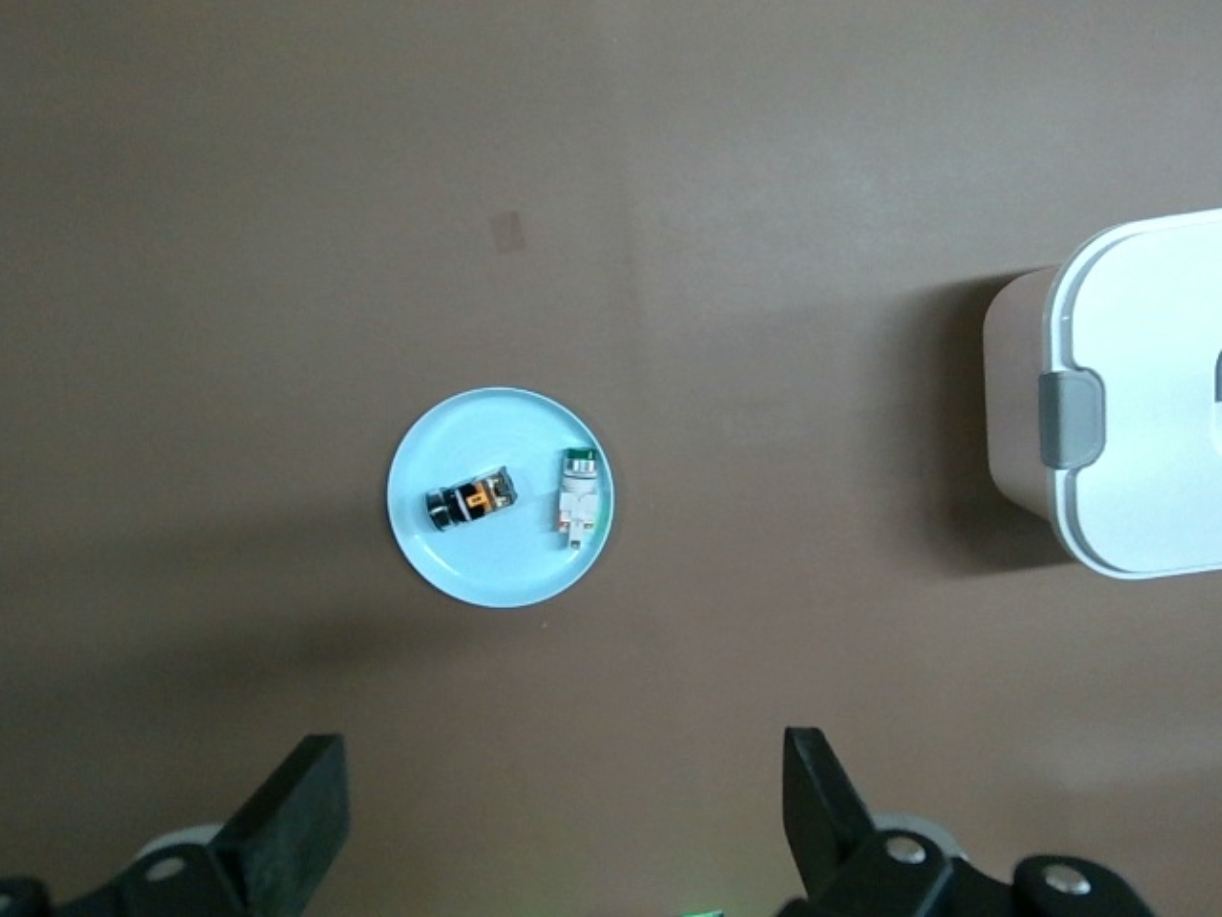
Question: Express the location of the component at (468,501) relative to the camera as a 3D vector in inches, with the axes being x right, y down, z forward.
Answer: (-4.7, 1.1, 23.3)

